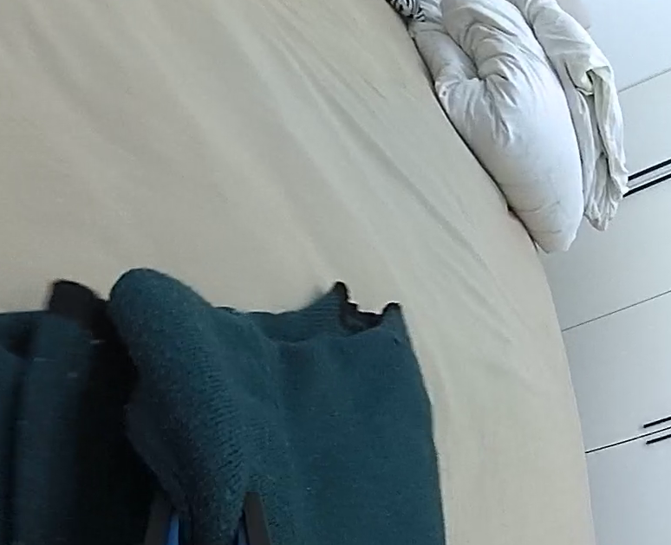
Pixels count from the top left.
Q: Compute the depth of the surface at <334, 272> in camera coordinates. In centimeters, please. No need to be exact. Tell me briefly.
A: From where the picture was taken, the surface at <334, 272> is about 32 cm away.
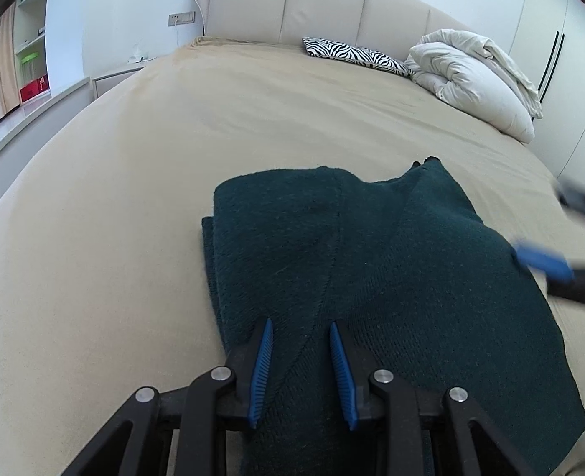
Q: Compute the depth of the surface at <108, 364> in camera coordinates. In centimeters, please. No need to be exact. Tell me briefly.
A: From where the picture was taken, the surface at <108, 364> is about 9 cm away.
